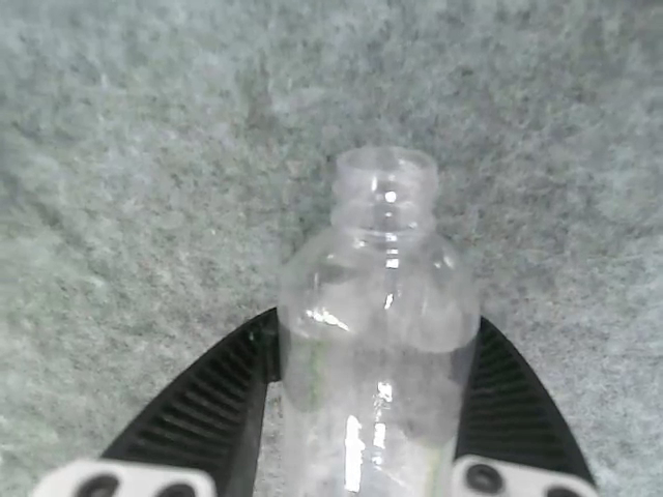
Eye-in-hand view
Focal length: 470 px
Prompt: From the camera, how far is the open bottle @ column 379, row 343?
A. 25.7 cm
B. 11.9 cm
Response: B

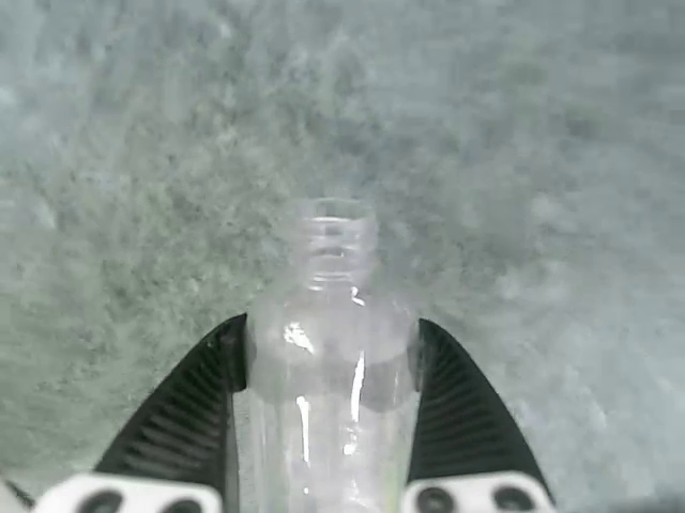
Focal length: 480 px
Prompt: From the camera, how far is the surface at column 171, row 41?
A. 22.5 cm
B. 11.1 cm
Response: B

